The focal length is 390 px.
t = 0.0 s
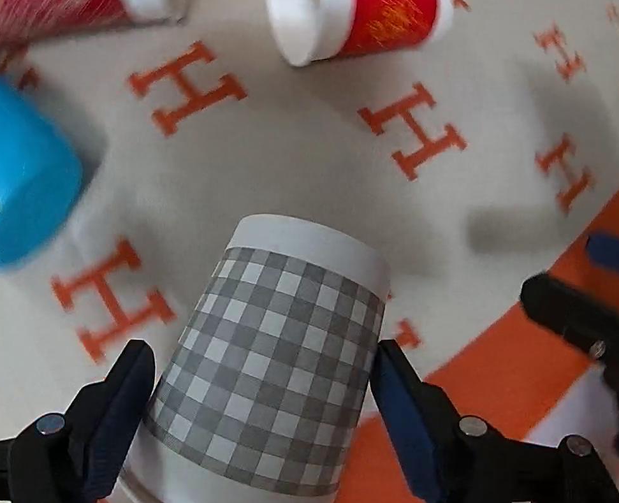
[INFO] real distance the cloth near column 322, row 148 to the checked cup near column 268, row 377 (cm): 12.9
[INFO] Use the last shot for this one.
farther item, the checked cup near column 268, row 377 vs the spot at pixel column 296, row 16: spot at pixel column 296, row 16
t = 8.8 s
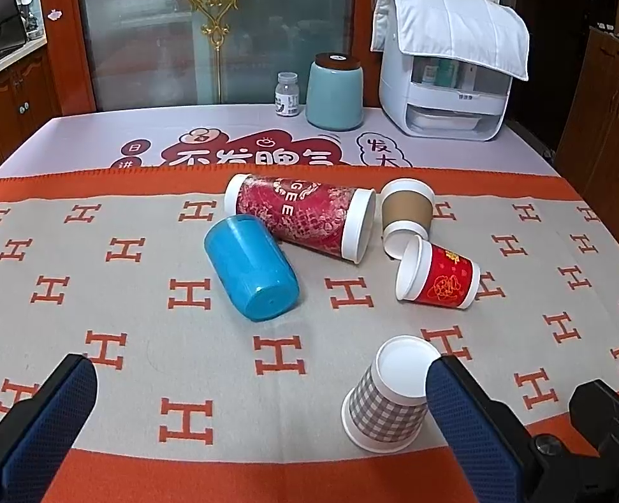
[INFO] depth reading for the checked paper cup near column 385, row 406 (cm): 26.4
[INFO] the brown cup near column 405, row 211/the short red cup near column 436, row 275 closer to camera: short red cup
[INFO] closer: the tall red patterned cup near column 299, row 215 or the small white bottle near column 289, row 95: tall red patterned cup
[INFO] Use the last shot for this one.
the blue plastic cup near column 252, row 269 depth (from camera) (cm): 37.2
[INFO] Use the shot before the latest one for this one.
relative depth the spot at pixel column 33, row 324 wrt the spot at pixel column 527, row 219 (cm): -5.4
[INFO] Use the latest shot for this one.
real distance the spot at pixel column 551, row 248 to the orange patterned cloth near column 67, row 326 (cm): 66.3
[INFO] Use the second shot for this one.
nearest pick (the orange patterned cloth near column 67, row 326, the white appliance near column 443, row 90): orange patterned cloth
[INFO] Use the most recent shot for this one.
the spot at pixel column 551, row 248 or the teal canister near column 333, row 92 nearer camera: spot at pixel column 551, row 248
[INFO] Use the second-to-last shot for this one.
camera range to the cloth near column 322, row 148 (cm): 18.9
